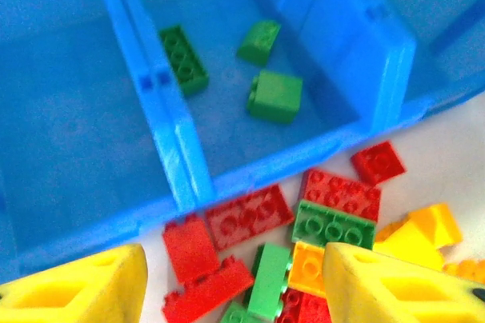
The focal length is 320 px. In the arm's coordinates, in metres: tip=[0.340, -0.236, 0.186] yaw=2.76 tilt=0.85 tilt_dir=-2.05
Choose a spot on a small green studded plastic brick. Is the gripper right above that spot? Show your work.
Small green studded plastic brick: at (192, 77)
Where the gripper would land: (213, 268)
Error right in the picture ≈ -0.021 m
Error up in the picture ≈ 0.159 m
Picture right, in the arm's axes = (cos(yaw), sin(yaw)) = (cos(2.76), sin(2.76)) = (-0.928, 0.372)
Picture up, in the arm's axes = (-sin(yaw), cos(yaw)) = (-0.372, -0.928)
Move = error right × picture right + error up × picture up = -0.021 × (-0.928, 0.372) + 0.159 × (-0.372, -0.928) = (-0.040, -0.155) m
Target = tip + move = (0.340, -0.236) + (-0.040, -0.155) = (0.300, -0.391) m
Distance to move = √((-0.040)² + (-0.155)²) = 0.160 m
Lined up (within 0.02 m)? 0.160 ≥ 0.02, so no
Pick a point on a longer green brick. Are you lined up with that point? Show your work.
Longer green brick: at (272, 262)
Where the gripper would land: (213, 268)
Error right in the picture ≈ 0.042 m
Error up in the picture ≈ 0.003 m
Picture right, in the arm's axes = (cos(yaw), sin(yaw)) = (cos(2.76), sin(2.76)) = (-0.928, 0.372)
Picture up, in the arm's axes = (-sin(yaw), cos(yaw)) = (-0.372, -0.928)
Move = error right × picture right + error up × picture up = 0.042 × (-0.928, 0.372) + 0.003 × (-0.372, -0.928) = (-0.040, 0.013) m
Target = tip + move = (0.340, -0.236) + (-0.040, 0.013) = (0.300, -0.223) m
Distance to move = √((-0.040)² + 0.013²) = 0.042 m
Lined up (within 0.02 m)? 0.042 ≥ 0.02, so no
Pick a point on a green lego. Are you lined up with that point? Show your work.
Green lego: at (254, 50)
Where the gripper would land: (213, 268)
Error right in the picture ≈ 0.036 m
Error up in the picture ≈ 0.189 m
Picture right, in the arm's axes = (cos(yaw), sin(yaw)) = (cos(2.76), sin(2.76)) = (-0.928, 0.372)
Picture up, in the arm's axes = (-sin(yaw), cos(yaw)) = (-0.372, -0.928)
Move = error right × picture right + error up × picture up = 0.036 × (-0.928, 0.372) + 0.189 × (-0.372, -0.928) = (-0.104, -0.162) m
Target = tip + move = (0.340, -0.236) + (-0.104, -0.162) = (0.236, -0.398) m
Distance to move = √((-0.104)² + (-0.162)²) = 0.193 m
Lined up (within 0.02 m)? 0.193 ≥ 0.02, so no
